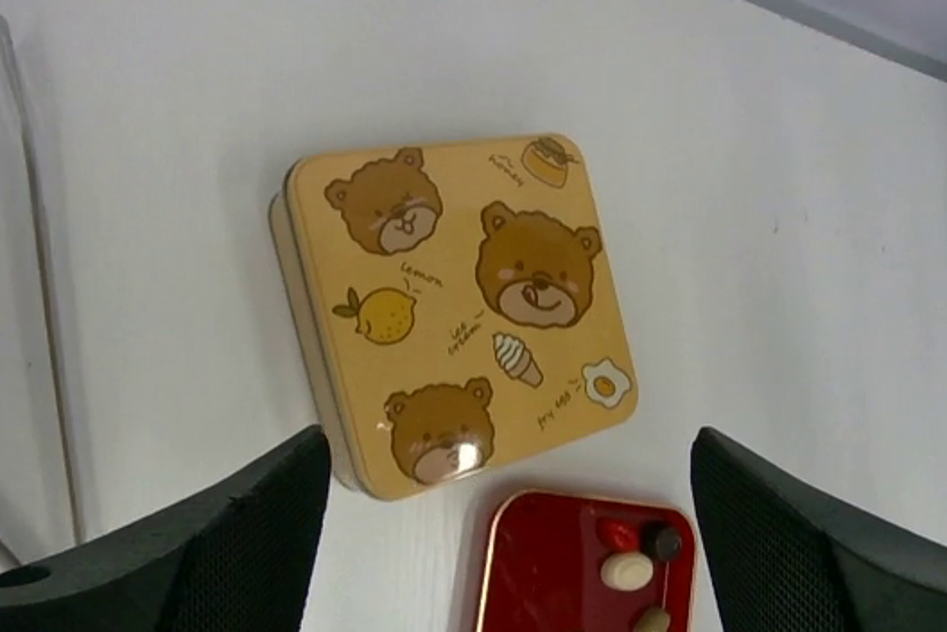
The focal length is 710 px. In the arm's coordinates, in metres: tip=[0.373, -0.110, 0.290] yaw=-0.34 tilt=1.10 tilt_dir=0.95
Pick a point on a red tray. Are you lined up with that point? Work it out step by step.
Red tray: at (549, 607)
Where the gripper would land if it went straight down: (273, 458)
Gap right in the image ≈ 0.177 m
Gap up in the image ≈ -0.096 m
Image right, in the arm's axes = (cos(yaw), sin(yaw)) = (cos(-0.34), sin(-0.34)) = (0.943, -0.333)
Image up, in the arm's axes = (-sin(yaw), cos(yaw)) = (0.333, 0.943)
Move = gap right · image right + gap up · image up = 0.177 · (0.943, -0.333) + (-0.096) · (0.333, 0.943) = (0.135, -0.149) m
Goal = tip + move = (0.373, -0.110) + (0.135, -0.149) = (0.508, -0.259) m
Length of the move = √(0.135² + (-0.149)²) = 0.201 m
Lined up (within 0.02 m)? 0.201 ≥ 0.02, so no
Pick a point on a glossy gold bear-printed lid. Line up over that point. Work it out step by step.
Glossy gold bear-printed lid: at (458, 273)
Where the gripper would land if it went straight down: (273, 458)
Gap right in the image ≈ 0.081 m
Gap up in the image ≈ 0.099 m
Image right, in the arm's axes = (cos(yaw), sin(yaw)) = (cos(-0.34), sin(-0.34)) = (0.943, -0.333)
Image up, in the arm's axes = (-sin(yaw), cos(yaw)) = (0.333, 0.943)
Move = gap right · image right + gap up · image up = 0.081 · (0.943, -0.333) + 0.099 · (0.333, 0.943) = (0.109, 0.066) m
Goal = tip + move = (0.373, -0.110) + (0.109, 0.066) = (0.482, -0.044) m
Length of the move = √(0.109² + 0.066²) = 0.127 m
Lined up before the move (within 0.02 m)? 0.127 ≥ 0.02, so no
